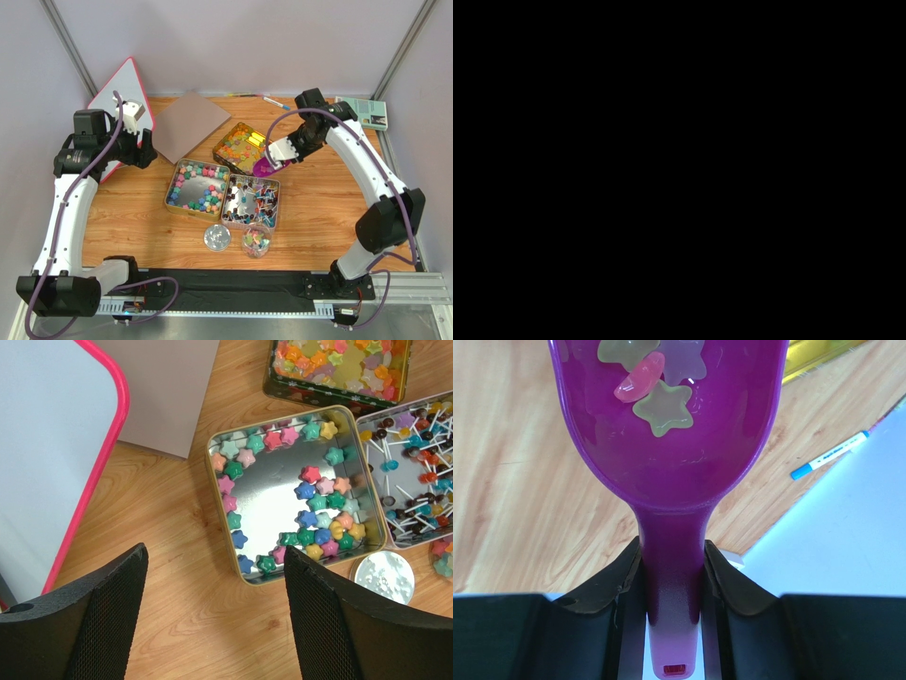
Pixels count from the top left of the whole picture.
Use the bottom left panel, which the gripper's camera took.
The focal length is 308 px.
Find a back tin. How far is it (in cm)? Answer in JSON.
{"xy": [321, 398], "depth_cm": 39.2}
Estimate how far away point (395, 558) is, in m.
0.407
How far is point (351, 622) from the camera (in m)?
0.074
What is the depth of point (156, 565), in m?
0.393
